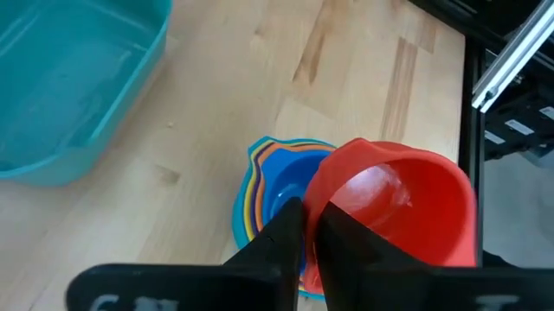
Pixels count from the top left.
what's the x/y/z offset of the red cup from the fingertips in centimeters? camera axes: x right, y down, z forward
(3.9, -0.8, 1.0)

